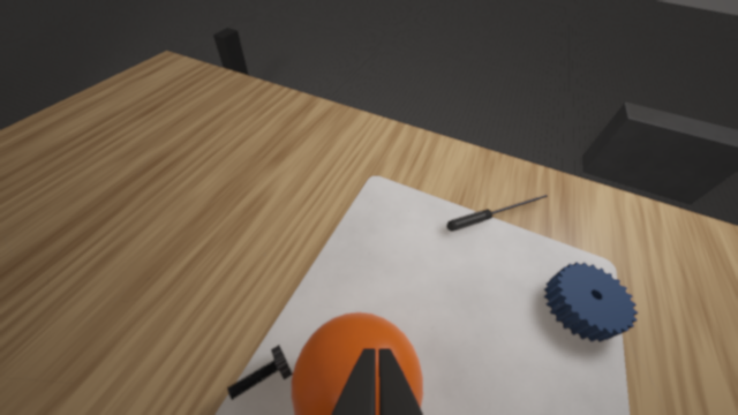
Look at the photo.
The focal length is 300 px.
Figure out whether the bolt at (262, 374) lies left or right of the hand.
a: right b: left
b

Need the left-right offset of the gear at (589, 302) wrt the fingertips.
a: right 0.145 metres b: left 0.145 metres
a

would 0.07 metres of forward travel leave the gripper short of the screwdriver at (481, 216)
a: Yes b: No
a

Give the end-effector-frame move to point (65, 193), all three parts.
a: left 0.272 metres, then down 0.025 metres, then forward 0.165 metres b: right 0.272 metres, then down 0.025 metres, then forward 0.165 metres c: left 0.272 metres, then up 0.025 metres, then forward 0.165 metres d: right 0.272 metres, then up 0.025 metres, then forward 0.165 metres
c

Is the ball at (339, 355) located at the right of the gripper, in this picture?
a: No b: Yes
a

